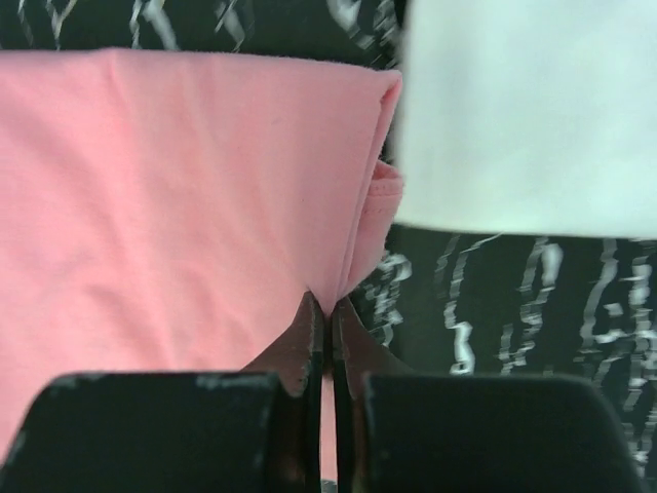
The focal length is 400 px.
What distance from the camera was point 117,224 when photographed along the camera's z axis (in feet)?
0.63

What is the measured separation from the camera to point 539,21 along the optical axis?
0.18 meters

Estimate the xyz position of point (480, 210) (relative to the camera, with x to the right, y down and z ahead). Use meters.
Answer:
(0.075, -0.021, 0.204)

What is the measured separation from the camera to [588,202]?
0.20 meters

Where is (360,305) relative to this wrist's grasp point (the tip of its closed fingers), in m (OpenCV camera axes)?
(0.019, 0.013, 0.091)

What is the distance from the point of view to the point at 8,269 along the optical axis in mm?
203

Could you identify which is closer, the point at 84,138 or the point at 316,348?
the point at 316,348

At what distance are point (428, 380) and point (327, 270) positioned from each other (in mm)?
119

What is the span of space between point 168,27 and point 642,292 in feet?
1.07

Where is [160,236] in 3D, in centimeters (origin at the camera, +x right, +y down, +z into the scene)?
(-8.2, -0.7, 19.2)

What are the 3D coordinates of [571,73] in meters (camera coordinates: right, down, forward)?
(0.111, -0.082, 0.185)

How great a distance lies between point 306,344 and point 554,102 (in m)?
0.17

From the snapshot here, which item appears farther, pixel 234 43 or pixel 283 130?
pixel 234 43

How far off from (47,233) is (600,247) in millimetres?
319

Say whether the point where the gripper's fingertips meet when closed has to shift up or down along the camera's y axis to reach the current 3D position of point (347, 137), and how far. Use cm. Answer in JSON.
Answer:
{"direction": "up", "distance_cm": 6.3}

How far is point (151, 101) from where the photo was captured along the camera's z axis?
175 mm

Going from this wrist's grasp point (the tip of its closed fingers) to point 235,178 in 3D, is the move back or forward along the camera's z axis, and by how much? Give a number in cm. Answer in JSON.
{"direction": "forward", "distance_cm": 2.5}

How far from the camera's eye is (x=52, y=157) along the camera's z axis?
0.19 metres

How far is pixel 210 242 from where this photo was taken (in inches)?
7.38

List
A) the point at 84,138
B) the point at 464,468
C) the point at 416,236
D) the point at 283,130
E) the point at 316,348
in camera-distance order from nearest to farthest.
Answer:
1. the point at 464,468
2. the point at 316,348
3. the point at 283,130
4. the point at 84,138
5. the point at 416,236

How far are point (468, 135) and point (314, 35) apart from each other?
0.09 m

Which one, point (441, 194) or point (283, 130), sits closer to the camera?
point (283, 130)

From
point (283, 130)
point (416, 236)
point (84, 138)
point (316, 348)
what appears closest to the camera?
point (316, 348)

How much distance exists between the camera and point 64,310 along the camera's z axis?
207 millimetres

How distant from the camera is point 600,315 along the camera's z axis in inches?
10.63

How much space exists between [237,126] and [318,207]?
51 mm

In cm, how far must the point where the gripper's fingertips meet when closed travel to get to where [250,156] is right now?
7.0
